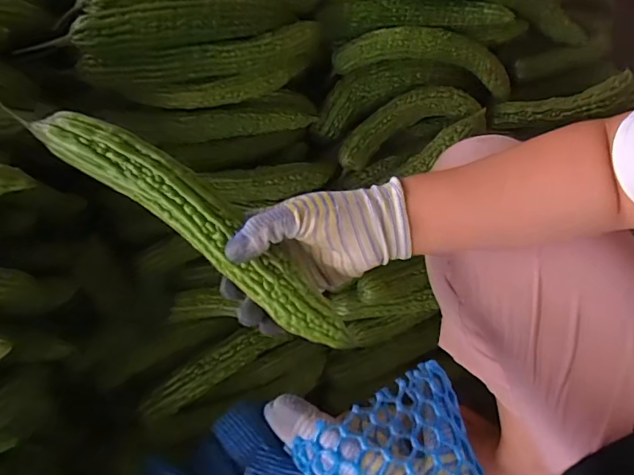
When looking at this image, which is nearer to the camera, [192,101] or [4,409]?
[4,409]

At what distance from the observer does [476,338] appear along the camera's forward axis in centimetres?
44.6

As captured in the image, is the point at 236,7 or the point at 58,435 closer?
the point at 236,7

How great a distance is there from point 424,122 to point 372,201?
0.359m

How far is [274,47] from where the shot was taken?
1.778 ft

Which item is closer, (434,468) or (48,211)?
(434,468)

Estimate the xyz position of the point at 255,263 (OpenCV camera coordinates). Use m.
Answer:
(-0.042, 0.018, 0.345)

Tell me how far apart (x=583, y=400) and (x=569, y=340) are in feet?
0.161

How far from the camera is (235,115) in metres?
0.586

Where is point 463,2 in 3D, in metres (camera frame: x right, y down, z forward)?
(0.195, -0.312, 0.575)

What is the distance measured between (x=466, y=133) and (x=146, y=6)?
394 mm

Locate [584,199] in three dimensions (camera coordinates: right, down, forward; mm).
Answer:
(208, -30, 331)

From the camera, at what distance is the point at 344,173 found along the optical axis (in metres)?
0.634

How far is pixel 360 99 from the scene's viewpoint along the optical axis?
62.9 cm

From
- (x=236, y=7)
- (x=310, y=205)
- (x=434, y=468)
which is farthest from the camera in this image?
(x=236, y=7)

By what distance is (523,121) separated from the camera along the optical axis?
0.599 metres

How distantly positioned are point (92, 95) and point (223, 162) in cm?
15.9

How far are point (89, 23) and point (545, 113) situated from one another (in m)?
0.548

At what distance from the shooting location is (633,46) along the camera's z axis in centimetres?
105.6

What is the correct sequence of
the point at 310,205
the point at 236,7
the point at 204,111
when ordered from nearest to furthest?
the point at 310,205, the point at 236,7, the point at 204,111

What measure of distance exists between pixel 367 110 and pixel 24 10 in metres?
0.411

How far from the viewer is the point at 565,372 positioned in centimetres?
36.6

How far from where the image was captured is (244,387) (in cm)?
62.5
